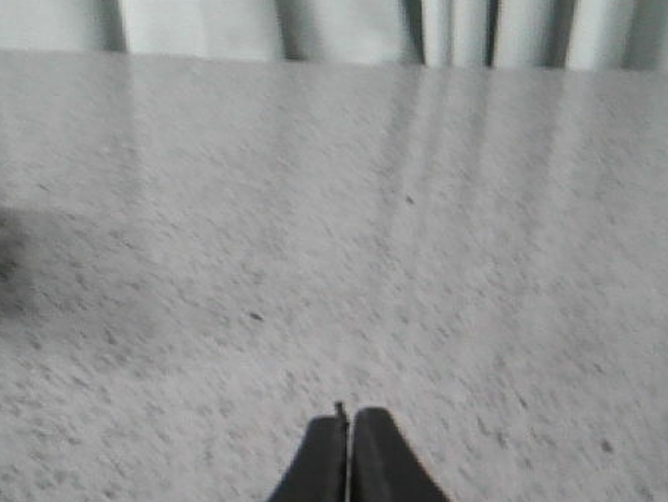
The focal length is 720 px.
<question>Figure out the depth difference between the surface at 571,378 and the closer surface at 410,474</question>
<answer>14.5 cm</answer>
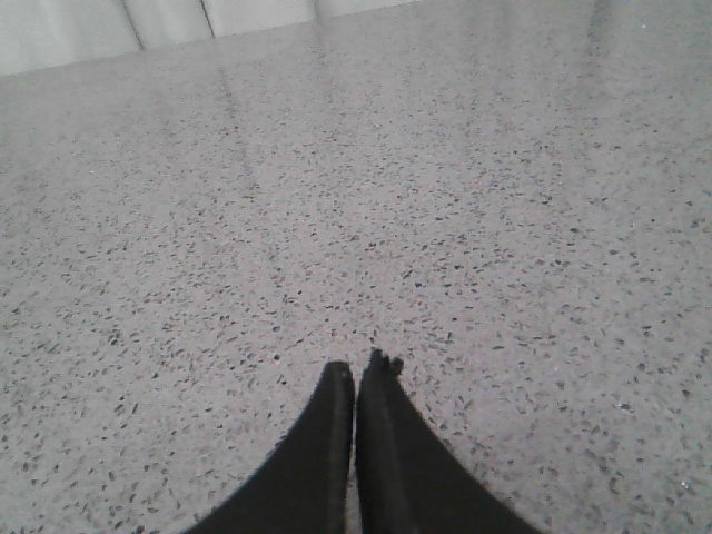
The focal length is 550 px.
<question>Figure out the depth difference between the surface at 594,472 and the closer surface at 483,511</question>
<answer>7.2 cm</answer>
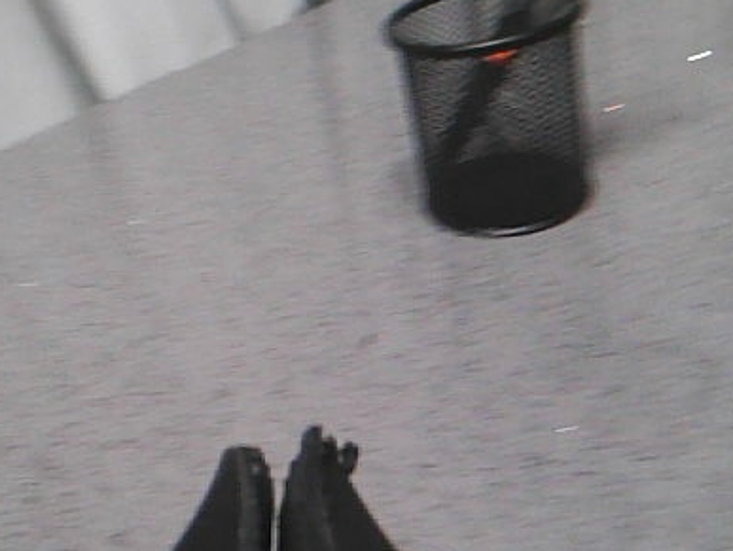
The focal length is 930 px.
<question>Figure out the depth difference between the surface at 14,319 and the closer surface at 480,358</question>
<answer>8.1 cm</answer>
